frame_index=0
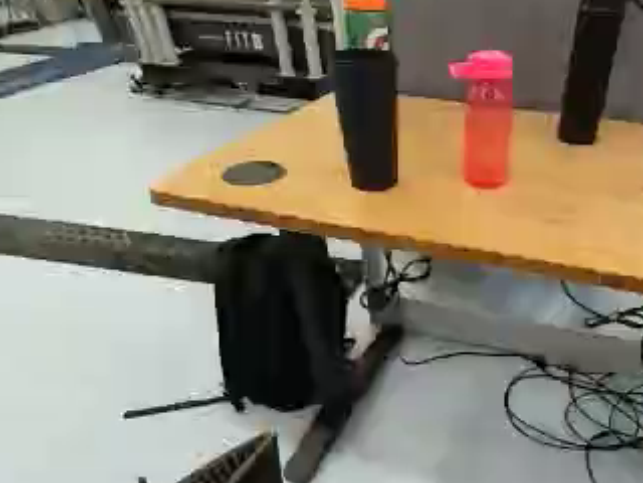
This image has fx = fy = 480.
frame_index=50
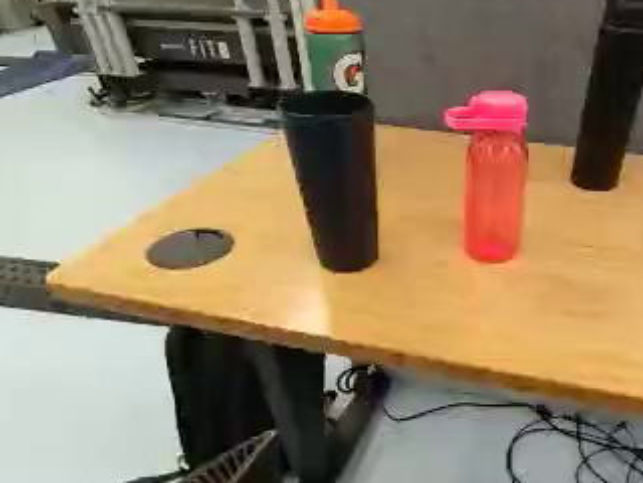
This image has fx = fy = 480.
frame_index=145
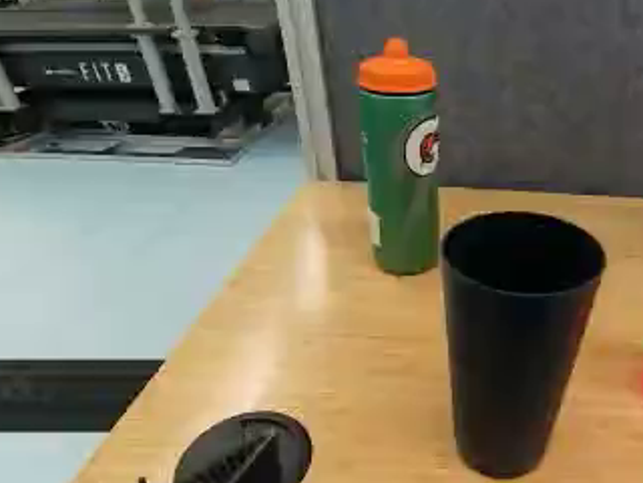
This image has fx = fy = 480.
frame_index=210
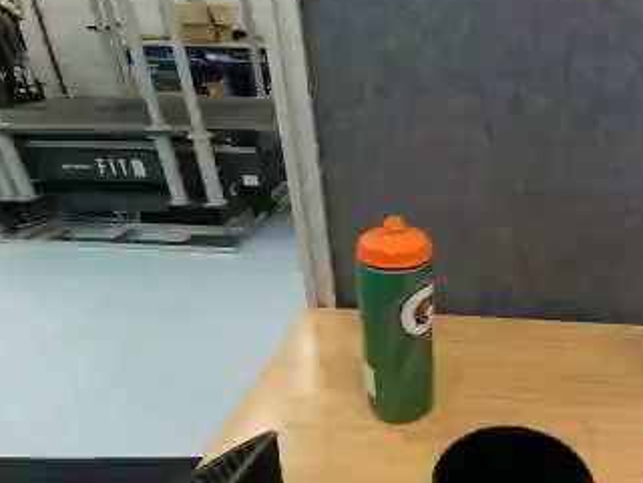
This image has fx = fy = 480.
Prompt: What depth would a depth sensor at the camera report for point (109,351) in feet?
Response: 6.9

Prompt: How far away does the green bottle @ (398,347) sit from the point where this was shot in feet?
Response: 1.5

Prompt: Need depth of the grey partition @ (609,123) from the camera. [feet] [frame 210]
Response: 1.9

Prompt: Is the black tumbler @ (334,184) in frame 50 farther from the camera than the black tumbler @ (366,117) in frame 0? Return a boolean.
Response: false

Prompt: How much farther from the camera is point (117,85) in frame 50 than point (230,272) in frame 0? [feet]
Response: 8.3

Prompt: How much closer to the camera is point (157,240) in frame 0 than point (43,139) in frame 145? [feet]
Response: 3.8

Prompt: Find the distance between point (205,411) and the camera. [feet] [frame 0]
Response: 4.5

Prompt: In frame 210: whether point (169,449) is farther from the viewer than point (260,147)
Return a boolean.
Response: false

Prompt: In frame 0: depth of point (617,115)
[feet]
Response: 3.1

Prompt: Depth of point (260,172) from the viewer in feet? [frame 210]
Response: 9.1

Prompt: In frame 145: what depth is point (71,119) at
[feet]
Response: 10.6

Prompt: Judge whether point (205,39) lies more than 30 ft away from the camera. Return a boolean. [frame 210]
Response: false

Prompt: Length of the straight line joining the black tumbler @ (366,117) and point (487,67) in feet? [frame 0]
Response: 0.5

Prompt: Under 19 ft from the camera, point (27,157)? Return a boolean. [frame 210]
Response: true

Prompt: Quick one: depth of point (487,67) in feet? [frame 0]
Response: 2.1

